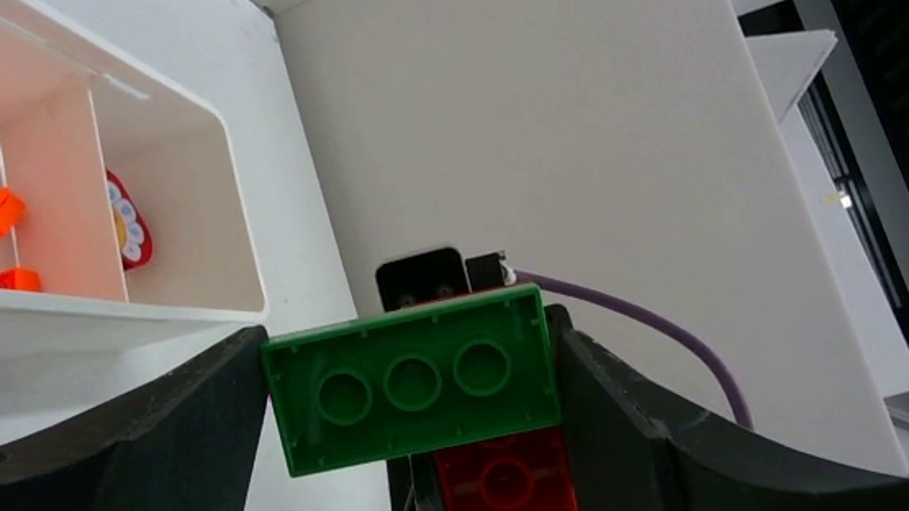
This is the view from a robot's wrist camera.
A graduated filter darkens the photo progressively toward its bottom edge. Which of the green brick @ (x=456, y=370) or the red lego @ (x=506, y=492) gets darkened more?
the red lego
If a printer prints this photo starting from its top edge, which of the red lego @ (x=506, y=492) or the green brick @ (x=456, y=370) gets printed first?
the green brick
